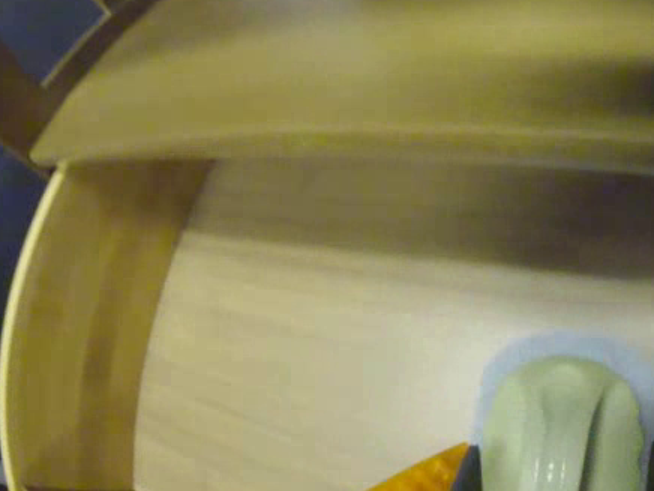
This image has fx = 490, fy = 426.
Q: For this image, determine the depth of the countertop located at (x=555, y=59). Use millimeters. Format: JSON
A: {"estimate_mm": 120}
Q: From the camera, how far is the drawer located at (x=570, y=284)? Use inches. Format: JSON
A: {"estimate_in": 7.6}
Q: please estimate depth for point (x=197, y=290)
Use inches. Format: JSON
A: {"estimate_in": 11.9}
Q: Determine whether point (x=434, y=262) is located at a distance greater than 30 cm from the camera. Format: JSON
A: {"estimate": false}
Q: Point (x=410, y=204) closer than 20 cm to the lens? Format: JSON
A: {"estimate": false}
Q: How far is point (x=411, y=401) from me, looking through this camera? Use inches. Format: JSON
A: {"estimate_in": 8.1}
